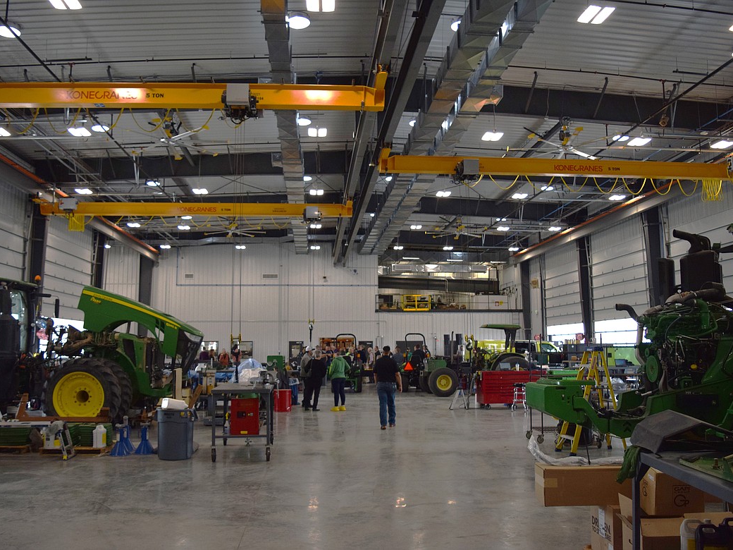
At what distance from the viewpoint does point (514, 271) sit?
28976 millimetres

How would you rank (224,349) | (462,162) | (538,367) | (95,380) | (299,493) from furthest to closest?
1. (224,349)
2. (538,367)
3. (462,162)
4. (95,380)
5. (299,493)

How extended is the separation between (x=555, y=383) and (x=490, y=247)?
815 inches

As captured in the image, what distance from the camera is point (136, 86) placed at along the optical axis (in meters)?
9.50

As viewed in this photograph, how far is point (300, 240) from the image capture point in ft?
75.2

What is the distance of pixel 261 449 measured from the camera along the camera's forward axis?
8262 millimetres

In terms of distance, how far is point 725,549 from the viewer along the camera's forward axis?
223cm

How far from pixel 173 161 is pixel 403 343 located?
526 inches

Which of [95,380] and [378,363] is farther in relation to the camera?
[378,363]

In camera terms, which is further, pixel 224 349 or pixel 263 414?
pixel 224 349

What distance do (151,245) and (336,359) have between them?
49.4ft

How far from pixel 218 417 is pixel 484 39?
791 cm

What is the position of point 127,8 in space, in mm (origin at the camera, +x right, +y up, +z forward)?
(-3850, 4304, 9118)

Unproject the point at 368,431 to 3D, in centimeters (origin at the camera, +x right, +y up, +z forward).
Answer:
(3, -278, 1011)

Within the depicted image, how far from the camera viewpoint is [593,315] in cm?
2188

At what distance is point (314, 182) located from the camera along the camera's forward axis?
61.0 ft

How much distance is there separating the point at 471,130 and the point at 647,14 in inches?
205

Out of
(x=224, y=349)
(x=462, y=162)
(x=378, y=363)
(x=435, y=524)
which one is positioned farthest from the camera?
(x=224, y=349)

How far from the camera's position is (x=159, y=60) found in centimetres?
1092

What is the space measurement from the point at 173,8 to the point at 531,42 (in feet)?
20.5

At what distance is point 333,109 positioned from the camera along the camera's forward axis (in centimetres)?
954

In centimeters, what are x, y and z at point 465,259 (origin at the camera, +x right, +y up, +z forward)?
(480, 77, 2786)

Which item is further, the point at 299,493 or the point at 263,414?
the point at 263,414
